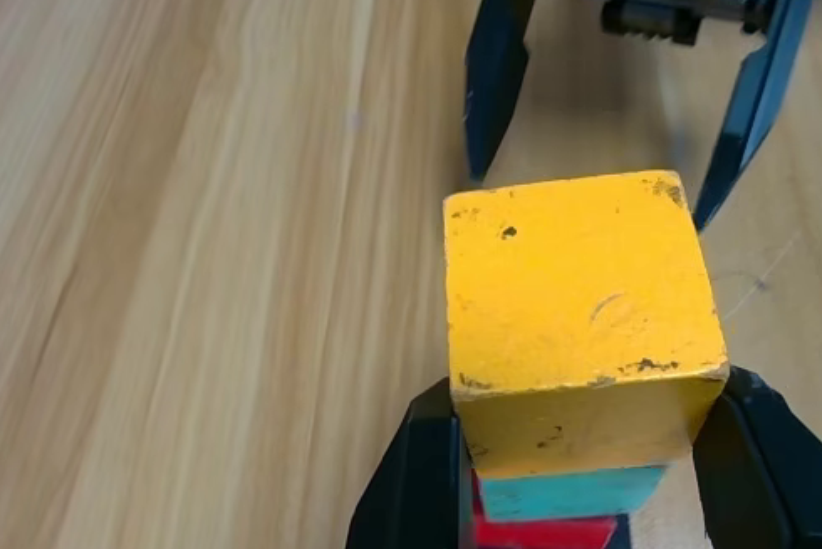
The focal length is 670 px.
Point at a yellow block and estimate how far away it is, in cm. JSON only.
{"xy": [587, 286], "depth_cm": 10.5}
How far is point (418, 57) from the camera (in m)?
0.311
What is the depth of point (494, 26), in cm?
21.7
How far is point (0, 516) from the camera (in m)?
0.214
